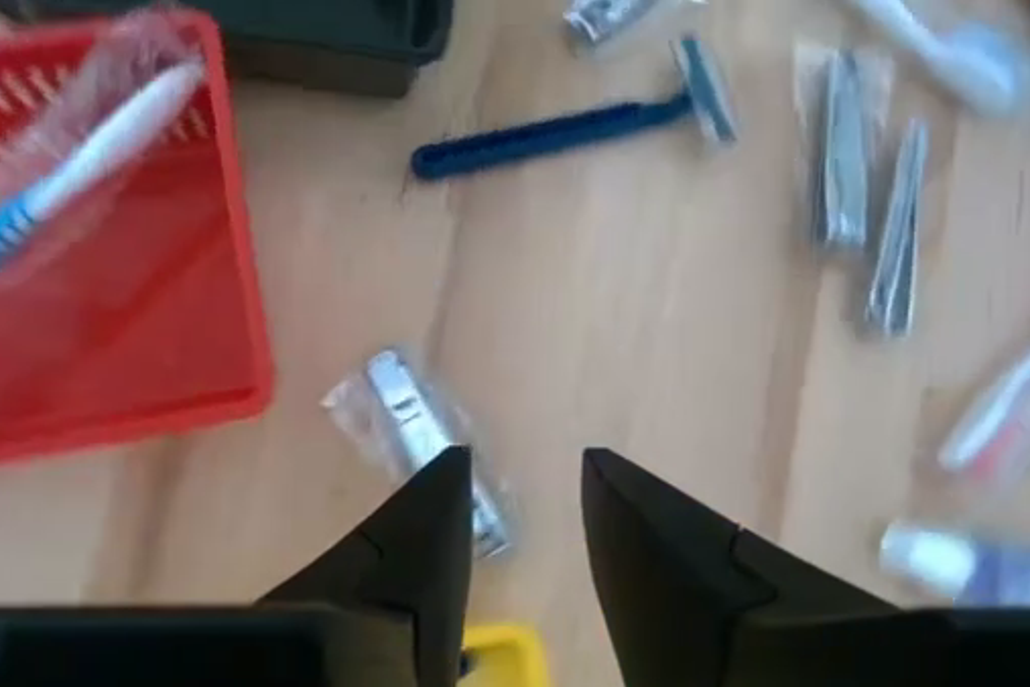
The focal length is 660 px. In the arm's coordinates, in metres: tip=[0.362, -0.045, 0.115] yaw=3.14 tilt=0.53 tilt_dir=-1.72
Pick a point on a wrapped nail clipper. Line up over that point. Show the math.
Wrapped nail clipper: at (421, 438)
Spot straight below the gripper: (471, 483)
Offset right in the image ≈ -0.017 m
Offset up in the image ≈ 0.015 m
Image right, in the arm's axes = (cos(yaw), sin(yaw)) = (cos(3.14), sin(3.14)) = (-1.000, 0.002)
Image up, in the arm's axes = (-sin(yaw), cos(yaw)) = (-0.002, -1.000)
Move = offset right × image right + offset up × image up = -0.017 × (-1.000, 0.002) + 0.015 × (-0.002, -1.000) = (0.017, -0.015) m
Goal = tip + move = (0.362, -0.045) + (0.017, -0.015) = (0.379, -0.060) m
Distance to move = √(0.017² + (-0.015)²) = 0.023 m
Lined up already (within 0.02 m)? 0.023 ≥ 0.02, so no
